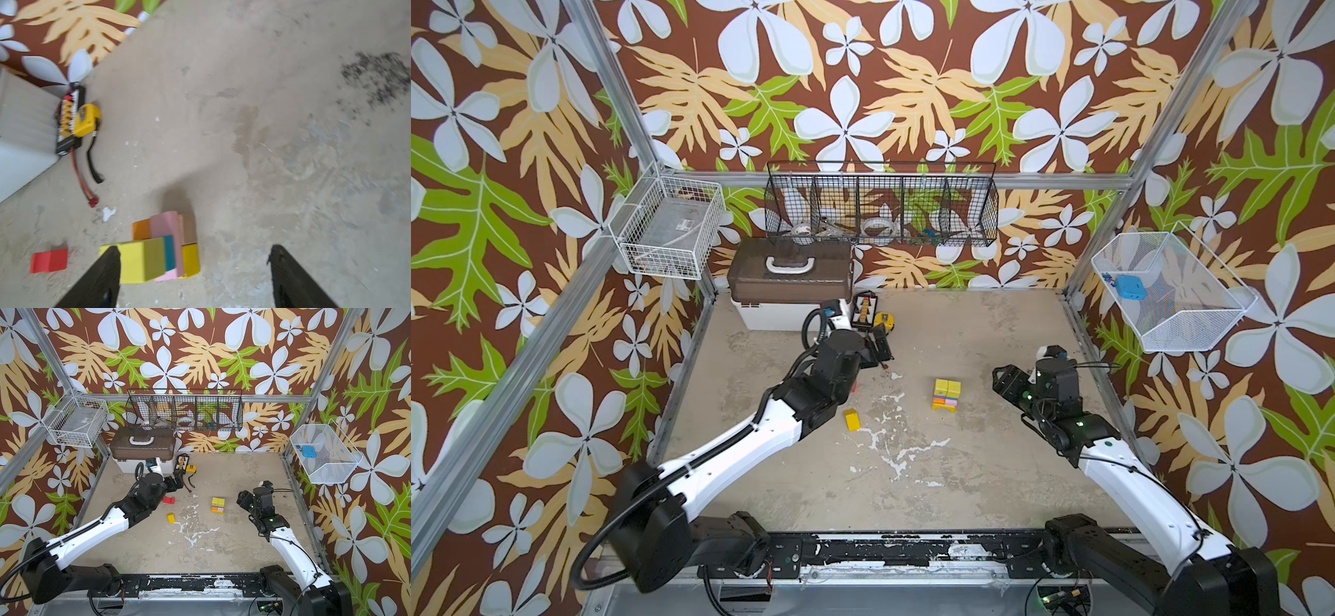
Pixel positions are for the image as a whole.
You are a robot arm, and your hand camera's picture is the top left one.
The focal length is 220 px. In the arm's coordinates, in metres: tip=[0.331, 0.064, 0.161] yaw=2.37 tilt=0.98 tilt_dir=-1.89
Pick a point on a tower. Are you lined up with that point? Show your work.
Tower: pixel (143, 260)
Spot straight below the gripper: (275, 240)
Gap right in the image: about -0.089 m
Gap up in the image: about -0.012 m
Image right, in the arm's axes = (cos(yaw), sin(yaw)) = (cos(2.37), sin(2.37)) = (-0.717, 0.697)
Image up, in the arm's axes = (-sin(yaw), cos(yaw)) = (-0.697, -0.717)
Move = gap right * image right + gap up * image up = -0.089 * (-0.717, 0.697) + (-0.012) * (-0.697, -0.717) = (0.072, -0.053) m
Target = tip + move = (0.331, 0.064) + (0.072, -0.053) = (0.403, 0.011) m
Length of the move = sqrt(0.072^2 + (-0.053)^2) = 0.089 m
Lined up (within 0.02 m)? 0.089 >= 0.02, so no
